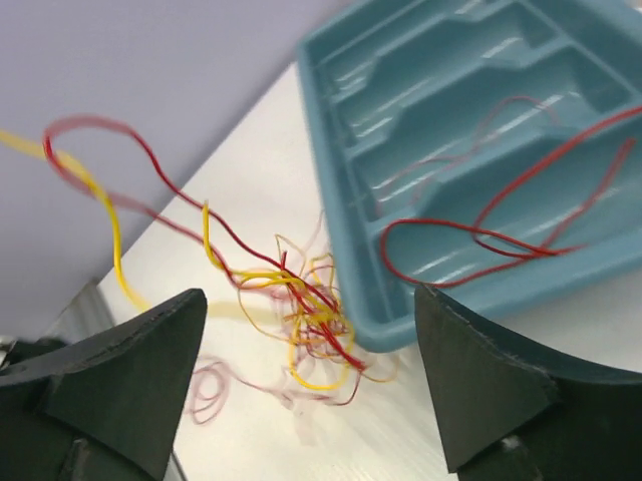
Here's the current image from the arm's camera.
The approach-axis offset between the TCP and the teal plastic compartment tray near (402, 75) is 0.410 m.
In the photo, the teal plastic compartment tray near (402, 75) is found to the right of the gripper.
